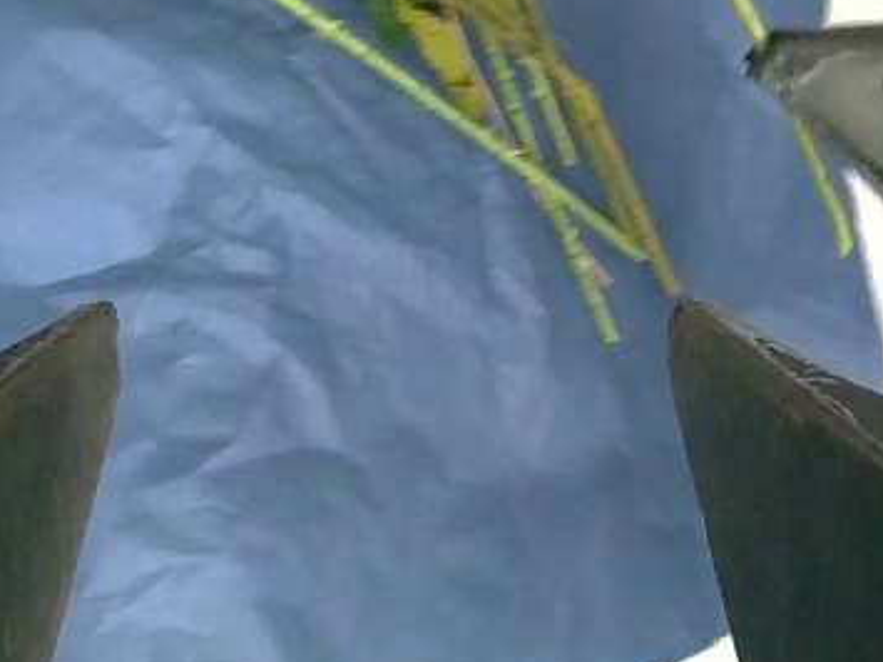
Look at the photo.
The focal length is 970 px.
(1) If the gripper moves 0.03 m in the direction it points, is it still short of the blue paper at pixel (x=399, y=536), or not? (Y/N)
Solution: Y
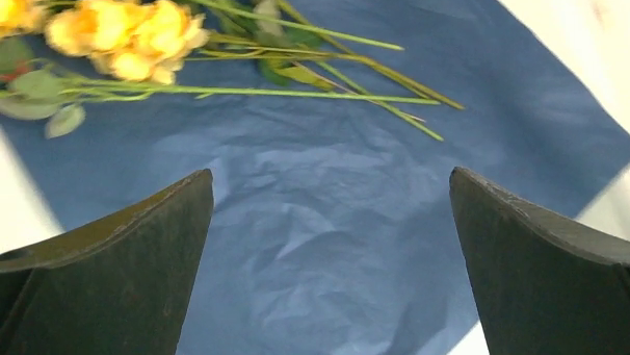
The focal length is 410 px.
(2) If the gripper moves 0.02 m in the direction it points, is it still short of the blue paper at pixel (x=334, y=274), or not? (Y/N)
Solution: Y
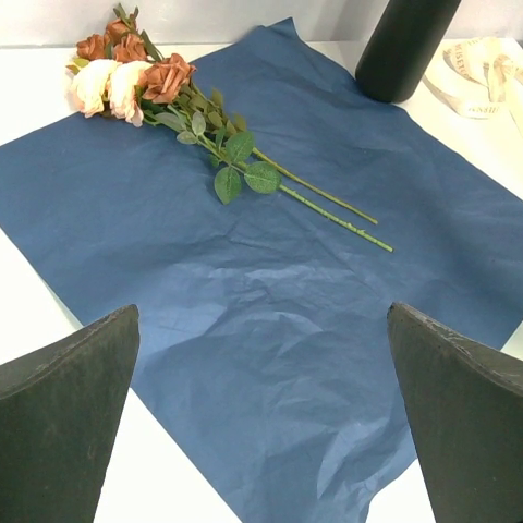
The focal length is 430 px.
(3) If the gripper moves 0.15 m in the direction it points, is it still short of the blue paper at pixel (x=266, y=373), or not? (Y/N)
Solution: N
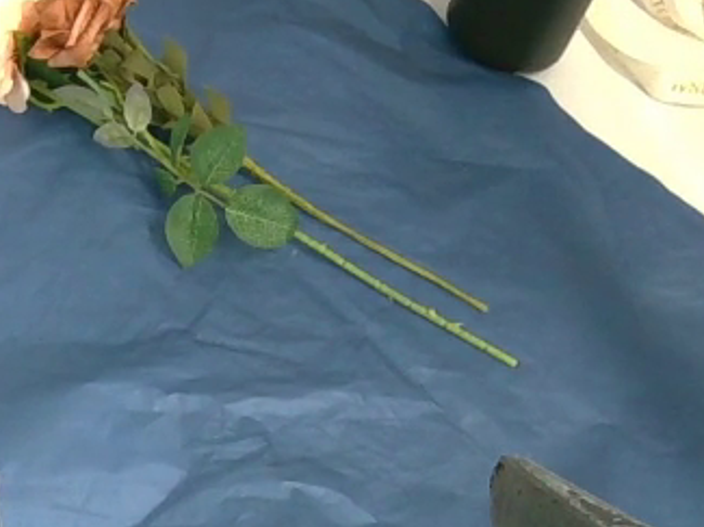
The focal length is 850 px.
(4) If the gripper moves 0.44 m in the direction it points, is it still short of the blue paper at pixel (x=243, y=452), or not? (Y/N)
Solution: N
